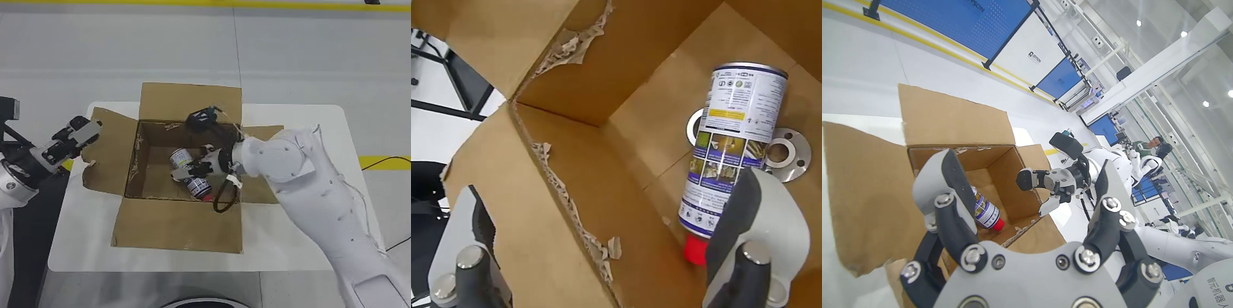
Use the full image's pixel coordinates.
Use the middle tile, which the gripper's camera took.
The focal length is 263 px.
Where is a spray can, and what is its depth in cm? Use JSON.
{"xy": [733, 143], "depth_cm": 23.2}
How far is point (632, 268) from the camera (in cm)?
22.4
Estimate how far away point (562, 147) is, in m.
0.274
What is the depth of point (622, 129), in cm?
36.9
